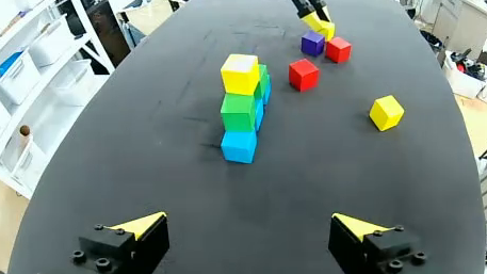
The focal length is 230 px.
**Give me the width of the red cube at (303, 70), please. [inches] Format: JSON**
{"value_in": 1.6}

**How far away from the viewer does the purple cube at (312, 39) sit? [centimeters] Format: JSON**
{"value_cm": 33.6}

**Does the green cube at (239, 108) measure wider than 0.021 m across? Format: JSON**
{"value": true}

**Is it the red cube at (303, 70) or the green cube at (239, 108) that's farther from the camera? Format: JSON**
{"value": "red cube"}

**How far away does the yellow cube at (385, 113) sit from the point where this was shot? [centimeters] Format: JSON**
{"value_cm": 23.5}

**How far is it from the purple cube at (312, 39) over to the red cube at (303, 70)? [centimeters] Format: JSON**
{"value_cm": 8.8}

